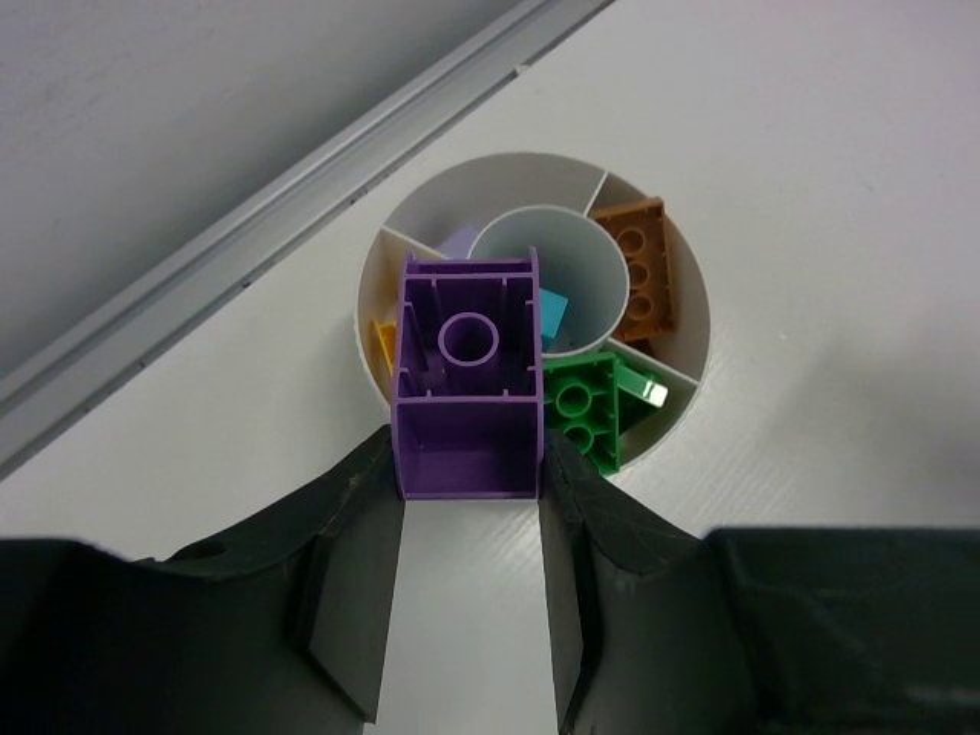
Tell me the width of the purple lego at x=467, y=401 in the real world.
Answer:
3.3cm
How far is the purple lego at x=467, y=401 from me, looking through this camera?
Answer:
12.6cm
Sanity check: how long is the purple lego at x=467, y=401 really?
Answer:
5.7cm
